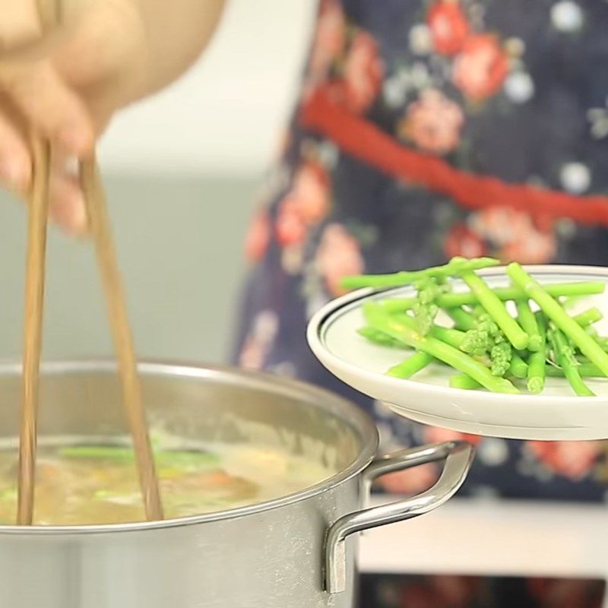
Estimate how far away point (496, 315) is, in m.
1.364
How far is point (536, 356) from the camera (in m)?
1.332
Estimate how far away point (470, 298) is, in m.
1.394
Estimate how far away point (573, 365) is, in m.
1.334
